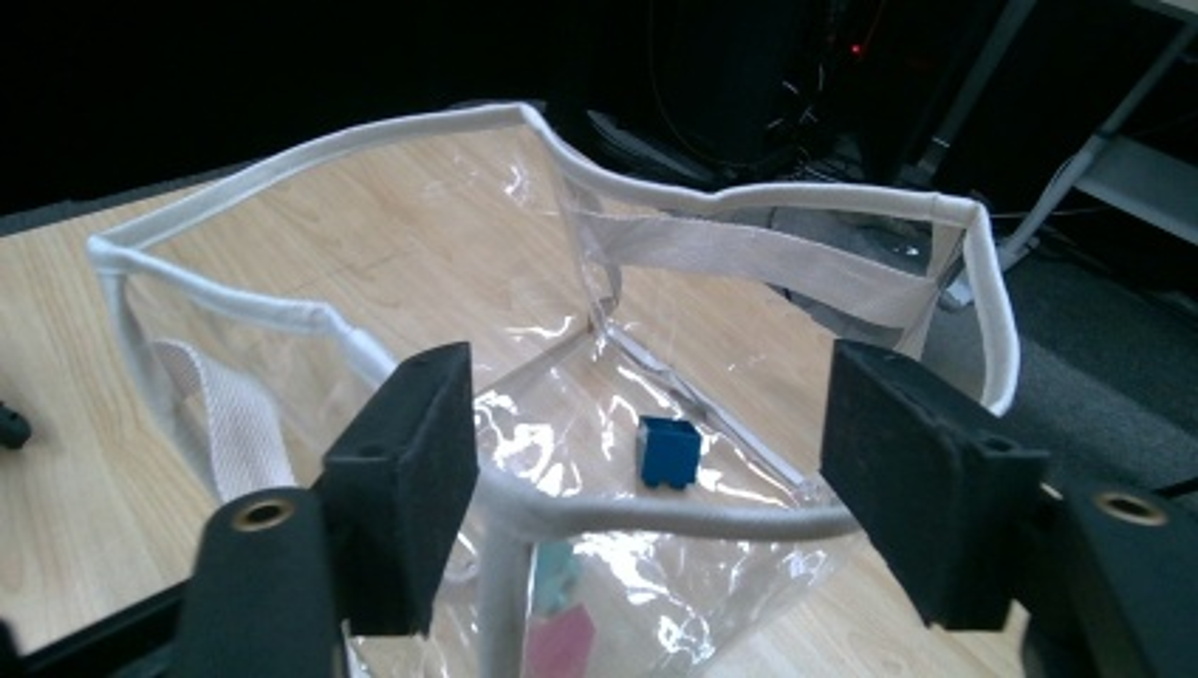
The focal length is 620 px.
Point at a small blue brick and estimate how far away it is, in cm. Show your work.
Location: (668, 436)
Edge pixels: (668, 419), (668, 484)
Size in pixels = 484 - 419 = 65 px
Physical size ≈ 3.6 cm
Distance from the camera = focal length × physical size / size in pixels = 620 × 3.6 / 65 = 34.3 cm
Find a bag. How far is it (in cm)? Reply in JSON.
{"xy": [450, 233], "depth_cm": 47.9}
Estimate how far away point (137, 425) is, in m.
0.34
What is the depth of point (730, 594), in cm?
31.4
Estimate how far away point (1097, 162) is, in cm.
147.9
